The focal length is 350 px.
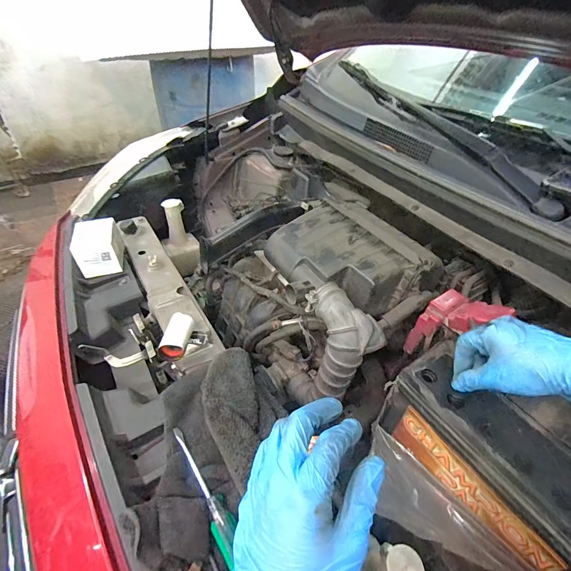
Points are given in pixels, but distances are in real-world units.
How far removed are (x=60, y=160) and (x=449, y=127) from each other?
2.600 meters

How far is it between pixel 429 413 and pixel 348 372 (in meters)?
0.151

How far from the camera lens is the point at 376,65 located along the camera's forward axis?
1293 millimetres

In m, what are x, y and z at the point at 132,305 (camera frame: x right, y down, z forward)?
(-0.283, 0.037, 0.642)

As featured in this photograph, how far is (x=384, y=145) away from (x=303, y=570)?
2.292 feet

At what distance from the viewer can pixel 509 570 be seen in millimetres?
378

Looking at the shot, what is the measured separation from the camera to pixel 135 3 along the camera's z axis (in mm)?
2009

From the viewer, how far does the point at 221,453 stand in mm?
403

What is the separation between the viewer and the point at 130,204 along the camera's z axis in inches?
35.37

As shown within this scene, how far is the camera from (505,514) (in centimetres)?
37.9

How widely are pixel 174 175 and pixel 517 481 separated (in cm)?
96.7

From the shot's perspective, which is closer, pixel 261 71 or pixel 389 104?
pixel 389 104

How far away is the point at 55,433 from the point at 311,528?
60.6 centimetres

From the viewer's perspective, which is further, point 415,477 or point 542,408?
point 415,477

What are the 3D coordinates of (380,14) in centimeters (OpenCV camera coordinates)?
(17.5, -49.6, 63.5)

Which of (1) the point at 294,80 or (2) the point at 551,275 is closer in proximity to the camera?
(2) the point at 551,275

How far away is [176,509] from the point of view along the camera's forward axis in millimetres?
354

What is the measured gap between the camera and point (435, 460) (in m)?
0.442

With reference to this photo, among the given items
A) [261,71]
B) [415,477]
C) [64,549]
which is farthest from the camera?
[261,71]

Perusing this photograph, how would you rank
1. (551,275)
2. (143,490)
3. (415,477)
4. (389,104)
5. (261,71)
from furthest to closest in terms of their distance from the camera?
(261,71), (389,104), (551,275), (415,477), (143,490)

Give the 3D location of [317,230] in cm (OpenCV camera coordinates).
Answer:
(5.9, -10.0, 63.4)

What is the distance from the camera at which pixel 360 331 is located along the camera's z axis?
0.520 metres

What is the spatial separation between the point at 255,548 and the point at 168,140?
1.045 meters
